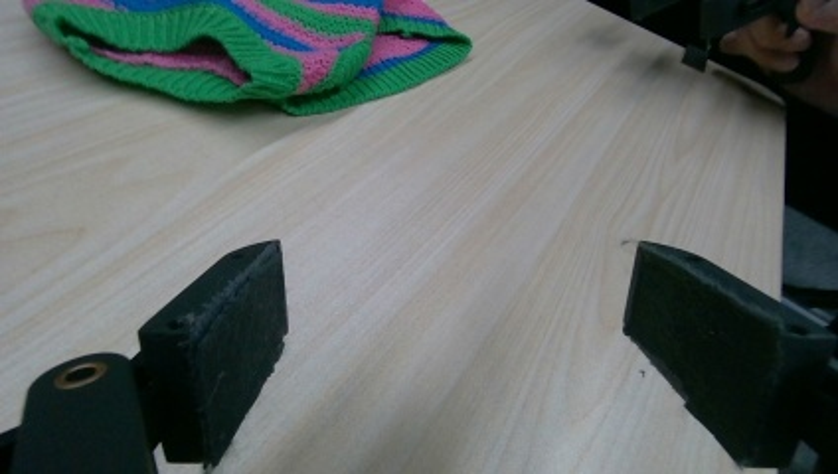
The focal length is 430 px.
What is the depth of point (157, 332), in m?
0.061
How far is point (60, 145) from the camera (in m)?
0.165
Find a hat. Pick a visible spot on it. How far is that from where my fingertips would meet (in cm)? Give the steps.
Where the fingertips would meet: pixel (455, 265), depth ≈ 11.4 cm
Hat: pixel (255, 50), depth ≈ 19.7 cm
Forward = object depth - fingertip depth = 19.7 - 11.4 = 8.3 cm
Right of the fingertips ≈ -8.5 cm
Down from the fingertips ≈ -9.4 cm
Straight-line distance = sqrt(forward^2 + right^2 + down^2) = sqrt(8.3^2 + (-8.5)^2 + (-9.4)^2) = 15.1 cm
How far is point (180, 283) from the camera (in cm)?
14.1
